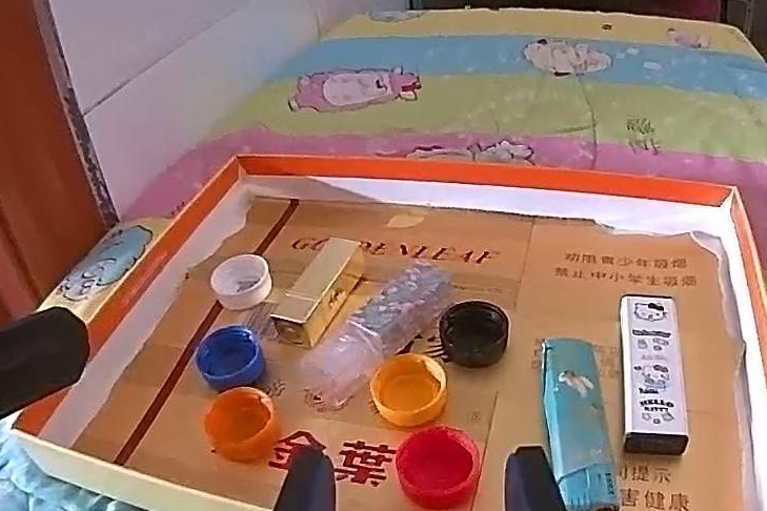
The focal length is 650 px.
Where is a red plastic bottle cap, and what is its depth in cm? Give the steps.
Location: (440, 464)
Edges: (399, 480), (480, 453)
Size in pixels = √((480 − 399)² + (480 − 453)²) = 85 px
True size ≈ 3.1 cm
Distance from the camera = focal length × true size ÷ size in pixels = 650 × 3.1 ÷ 85 = 23.7 cm
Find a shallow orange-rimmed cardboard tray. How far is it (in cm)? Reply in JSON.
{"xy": [550, 245], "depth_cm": 34.5}
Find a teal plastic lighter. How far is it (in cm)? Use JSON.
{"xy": [574, 416], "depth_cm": 23.8}
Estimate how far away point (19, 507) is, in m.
0.234
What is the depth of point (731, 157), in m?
0.419
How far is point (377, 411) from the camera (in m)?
0.264
